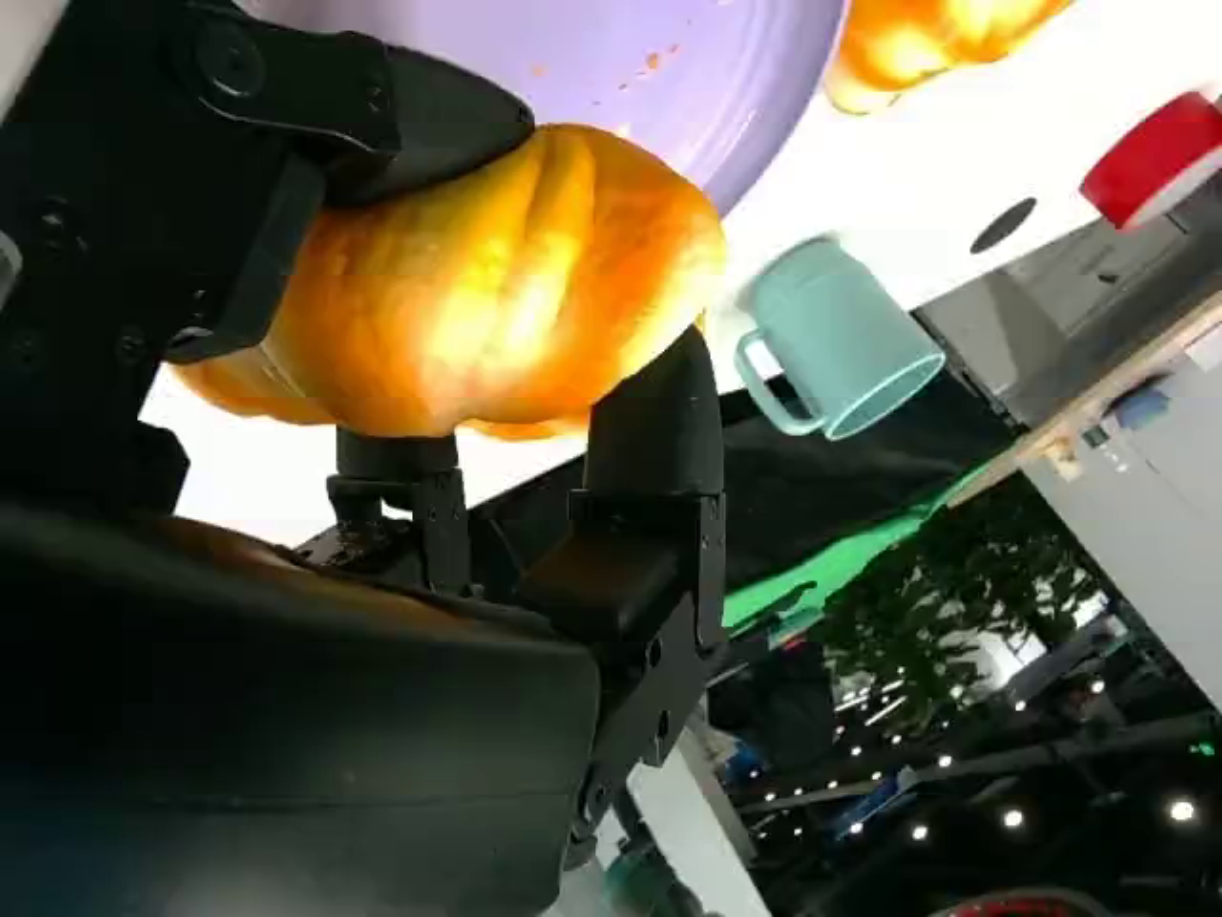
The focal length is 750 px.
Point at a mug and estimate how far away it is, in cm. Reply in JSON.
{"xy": [854, 354], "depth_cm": 39.5}
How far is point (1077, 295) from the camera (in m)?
1.818
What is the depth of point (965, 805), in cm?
470.5
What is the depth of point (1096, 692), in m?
4.519
